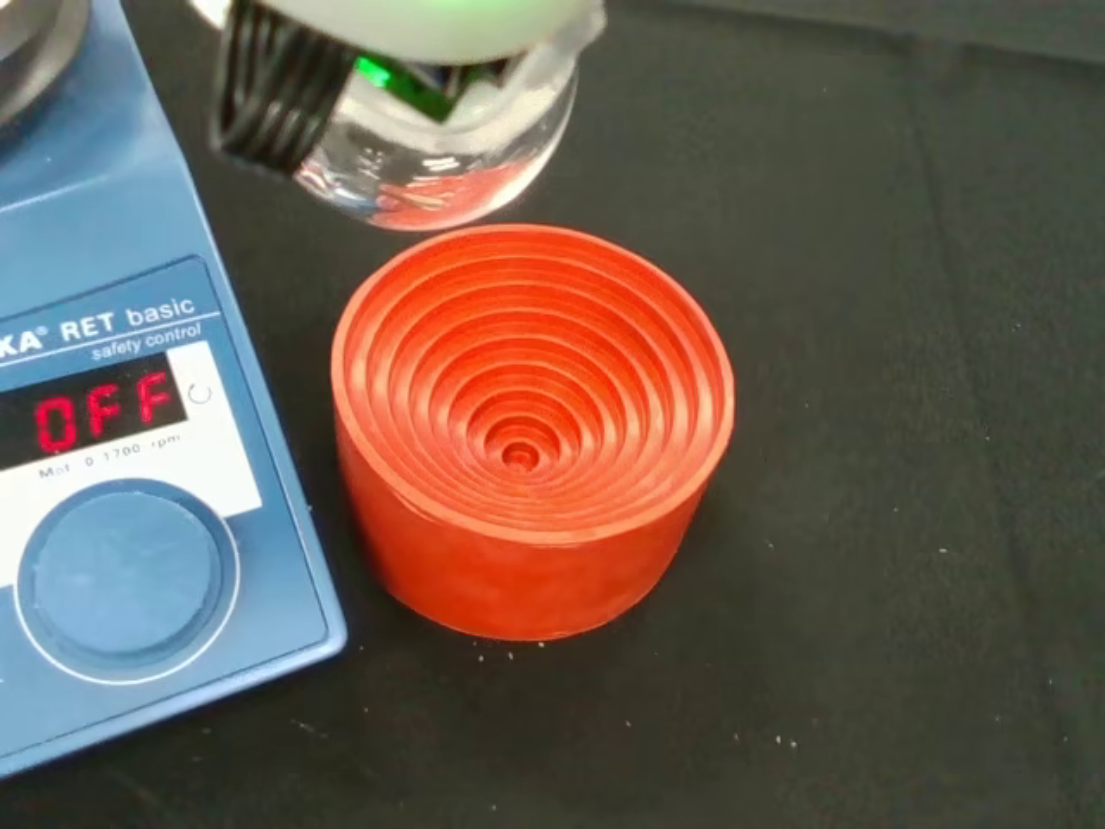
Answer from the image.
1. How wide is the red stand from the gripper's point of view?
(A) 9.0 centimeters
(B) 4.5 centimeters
A
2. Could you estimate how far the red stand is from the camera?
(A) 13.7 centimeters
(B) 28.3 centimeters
B
